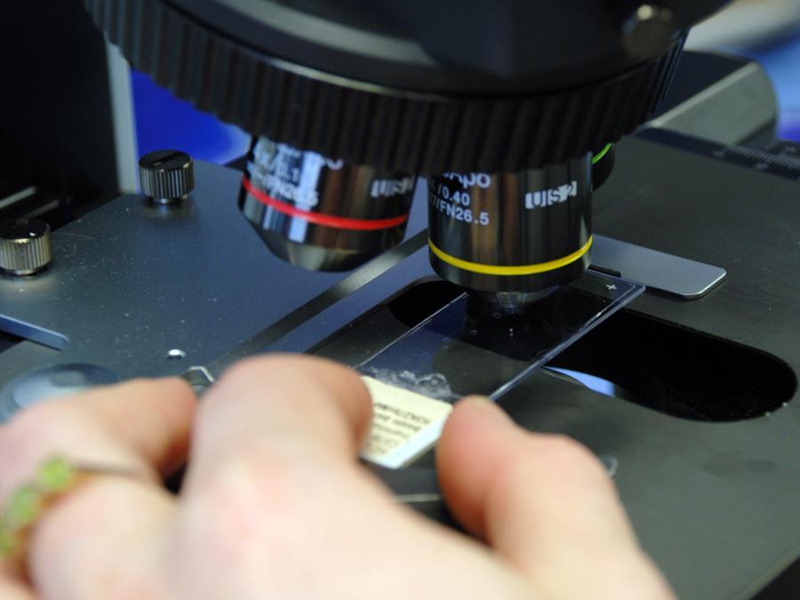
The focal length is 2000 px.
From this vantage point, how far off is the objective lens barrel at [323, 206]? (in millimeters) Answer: 293 millimeters
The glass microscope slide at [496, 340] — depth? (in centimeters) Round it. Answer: 33 centimeters
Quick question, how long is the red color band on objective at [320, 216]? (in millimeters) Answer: 24 millimeters
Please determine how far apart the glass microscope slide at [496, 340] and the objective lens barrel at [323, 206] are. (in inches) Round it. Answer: 2 inches
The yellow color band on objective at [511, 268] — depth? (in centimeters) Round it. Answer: 31 centimeters
